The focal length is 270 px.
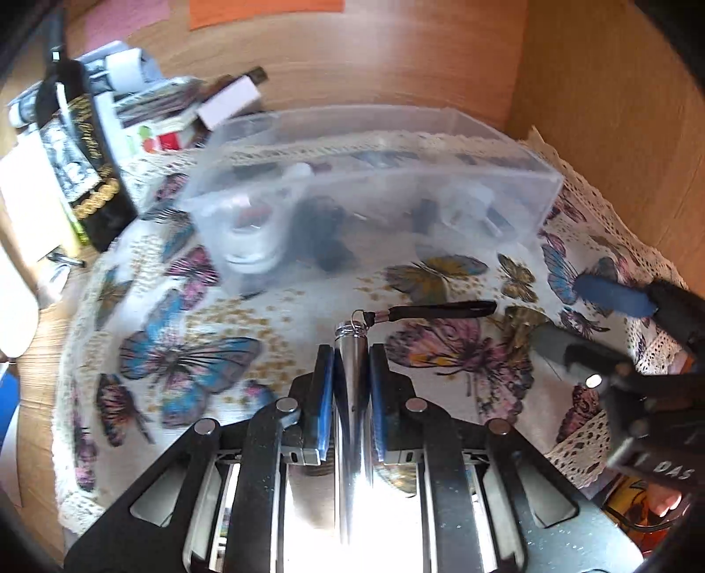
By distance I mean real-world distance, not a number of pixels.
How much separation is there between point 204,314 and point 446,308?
0.144 metres

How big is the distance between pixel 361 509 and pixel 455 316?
0.378 feet

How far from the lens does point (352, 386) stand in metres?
0.100

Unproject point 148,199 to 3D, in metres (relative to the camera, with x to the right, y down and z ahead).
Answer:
(-0.228, -0.095, 0.229)

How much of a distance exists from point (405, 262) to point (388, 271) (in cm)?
1.5

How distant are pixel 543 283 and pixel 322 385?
184mm

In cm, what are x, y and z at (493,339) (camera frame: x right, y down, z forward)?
(8.3, 3.2, 14.2)

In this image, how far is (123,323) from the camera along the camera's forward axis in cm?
13.3

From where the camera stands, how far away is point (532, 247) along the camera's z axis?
0.662 ft

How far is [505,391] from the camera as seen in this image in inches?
4.72

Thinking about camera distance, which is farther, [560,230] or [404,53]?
[404,53]

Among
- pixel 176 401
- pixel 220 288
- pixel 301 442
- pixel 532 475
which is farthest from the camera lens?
pixel 220 288

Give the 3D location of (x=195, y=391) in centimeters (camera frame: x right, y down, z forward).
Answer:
(-8.1, 5.5, 11.5)

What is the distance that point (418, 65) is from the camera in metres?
0.293

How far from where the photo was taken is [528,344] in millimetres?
139

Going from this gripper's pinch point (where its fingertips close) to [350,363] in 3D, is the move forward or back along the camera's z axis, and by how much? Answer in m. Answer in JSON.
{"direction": "back", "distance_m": 0.024}

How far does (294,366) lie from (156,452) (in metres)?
0.090

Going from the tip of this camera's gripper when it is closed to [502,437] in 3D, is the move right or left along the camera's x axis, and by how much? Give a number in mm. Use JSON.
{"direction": "right", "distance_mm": 43}

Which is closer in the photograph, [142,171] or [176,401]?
[176,401]

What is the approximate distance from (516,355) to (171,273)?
0.234m

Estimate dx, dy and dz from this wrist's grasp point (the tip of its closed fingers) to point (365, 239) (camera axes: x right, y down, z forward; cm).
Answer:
(0.8, -6.1, 2.5)

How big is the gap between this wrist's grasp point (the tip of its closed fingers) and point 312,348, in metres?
0.021

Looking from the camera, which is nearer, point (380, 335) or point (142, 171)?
point (380, 335)

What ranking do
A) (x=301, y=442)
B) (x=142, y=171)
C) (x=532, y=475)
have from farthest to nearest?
(x=142, y=171) > (x=301, y=442) > (x=532, y=475)

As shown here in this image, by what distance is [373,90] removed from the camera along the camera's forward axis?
1.042ft

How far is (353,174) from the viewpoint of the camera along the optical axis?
0.115m

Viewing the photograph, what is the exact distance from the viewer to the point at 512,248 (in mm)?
198
